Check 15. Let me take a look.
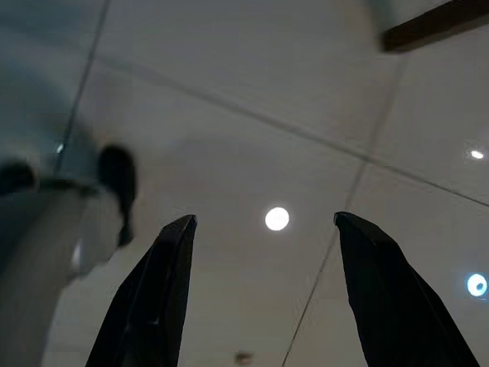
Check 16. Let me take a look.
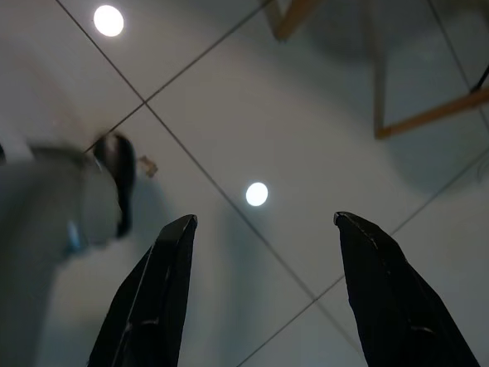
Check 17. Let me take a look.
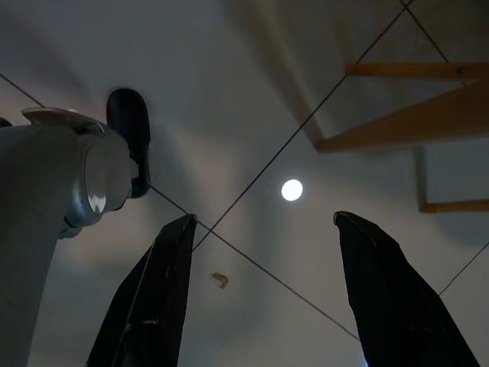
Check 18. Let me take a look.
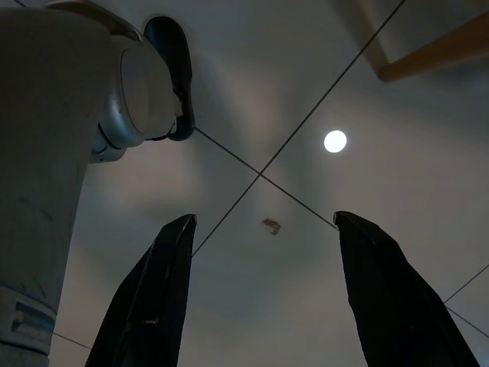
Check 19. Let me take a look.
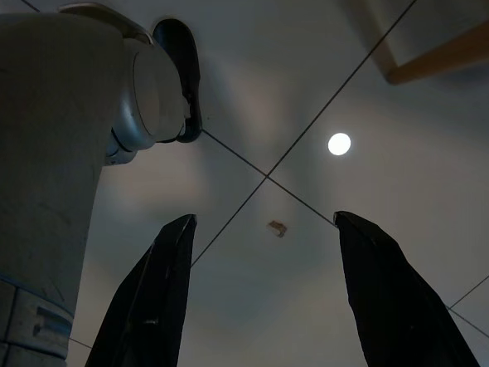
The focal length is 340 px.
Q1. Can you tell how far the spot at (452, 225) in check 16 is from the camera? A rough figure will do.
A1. The photo places the spot at (452, 225) in check 16 at a depth of 0.91 metres.

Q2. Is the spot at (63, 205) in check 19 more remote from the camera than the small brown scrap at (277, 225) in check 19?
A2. no

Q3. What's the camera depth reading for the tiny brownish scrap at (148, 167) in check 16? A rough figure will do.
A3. From the look of it, the tiny brownish scrap at (148, 167) in check 16 is 0.69 metres from the camera.

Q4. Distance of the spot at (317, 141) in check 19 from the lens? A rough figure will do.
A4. The spot at (317, 141) in check 19 sits 0.63 metres from the camera.

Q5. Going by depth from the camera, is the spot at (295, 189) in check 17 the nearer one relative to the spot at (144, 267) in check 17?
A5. no

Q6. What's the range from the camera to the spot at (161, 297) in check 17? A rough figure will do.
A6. Looking through the camera, the spot at (161, 297) in check 17 is about 0.07 metres away.

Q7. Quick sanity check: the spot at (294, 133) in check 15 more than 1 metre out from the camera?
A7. no

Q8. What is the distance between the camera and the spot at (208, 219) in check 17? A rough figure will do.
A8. From the look of it, the spot at (208, 219) in check 17 is 0.69 metres from the camera.

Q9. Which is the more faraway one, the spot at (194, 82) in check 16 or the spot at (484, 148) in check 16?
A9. Between the spot at (194, 82) in check 16 and the spot at (484, 148) in check 16, the more distant from the lens is the spot at (484, 148) in check 16.

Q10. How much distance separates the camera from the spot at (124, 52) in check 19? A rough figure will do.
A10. From the look of it, the spot at (124, 52) in check 19 is 0.20 metres from the camera.

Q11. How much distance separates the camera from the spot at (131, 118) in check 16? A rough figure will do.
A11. The range from the camera to the spot at (131, 118) in check 16 is 0.67 metres.

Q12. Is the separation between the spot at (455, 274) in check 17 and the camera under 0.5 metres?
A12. no

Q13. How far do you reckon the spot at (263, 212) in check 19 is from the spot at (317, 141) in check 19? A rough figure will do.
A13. Taking depth into account, the spot at (263, 212) in check 19 and the spot at (317, 141) in check 19 are 0.18 metres apart.

